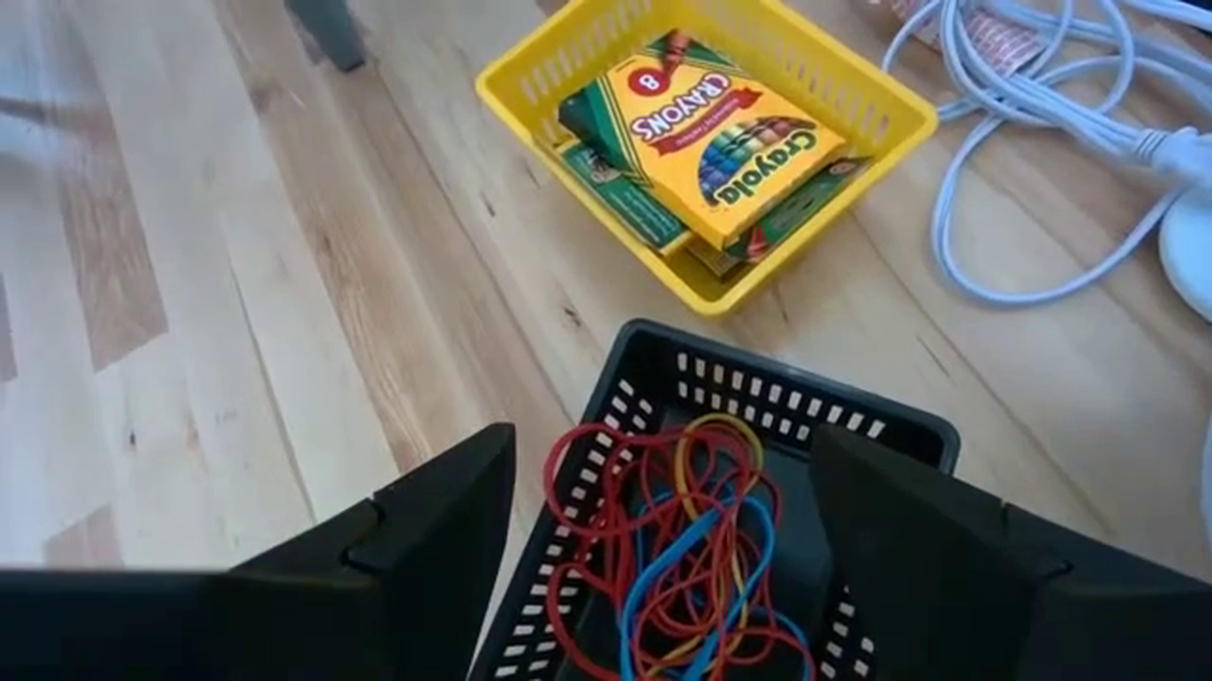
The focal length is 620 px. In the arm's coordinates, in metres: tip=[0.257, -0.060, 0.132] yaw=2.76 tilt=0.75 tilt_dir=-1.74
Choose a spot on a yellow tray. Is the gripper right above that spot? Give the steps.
Yellow tray: at (784, 50)
Spot straight below the gripper: (701, 516)
Error right in the picture ≈ 0.046 m
Error up in the picture ≈ 0.186 m
Picture right, in the arm's axes = (cos(yaw), sin(yaw)) = (cos(2.76), sin(2.76)) = (-0.928, 0.372)
Picture up, in the arm's axes = (-sin(yaw), cos(yaw)) = (-0.372, -0.928)
Move = error right * picture right + error up * picture up = 0.046 * (-0.928, 0.372) + 0.186 * (-0.372, -0.928) = (-0.112, -0.155) m
Goal = tip + move = (0.257, -0.060) + (-0.112, -0.155) = (0.145, -0.215) m
Distance to move = sqrt((-0.112)^2 + (-0.155)^2) = 0.191 m
Lined up (within 0.02 m)? 0.191 >= 0.02, so no
